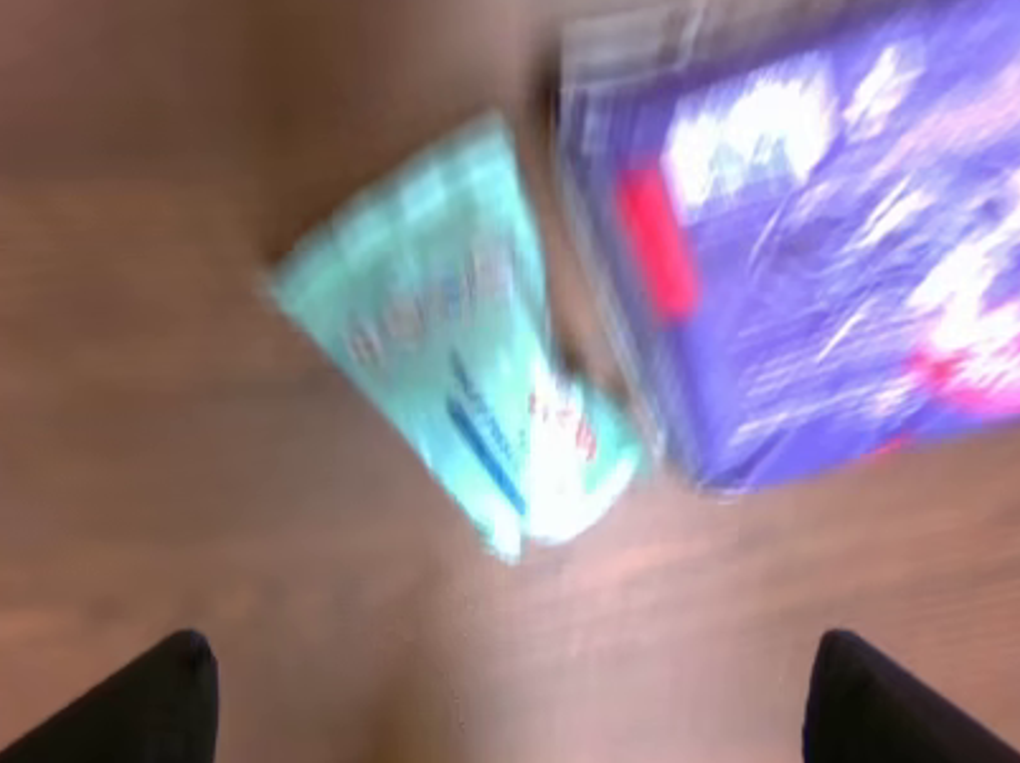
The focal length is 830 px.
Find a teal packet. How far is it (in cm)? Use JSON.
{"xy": [412, 285], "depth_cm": 25.6}
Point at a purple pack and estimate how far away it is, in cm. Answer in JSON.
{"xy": [869, 191], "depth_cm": 20.4}
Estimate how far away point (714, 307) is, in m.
0.218
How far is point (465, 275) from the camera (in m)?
0.254
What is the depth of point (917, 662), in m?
0.349
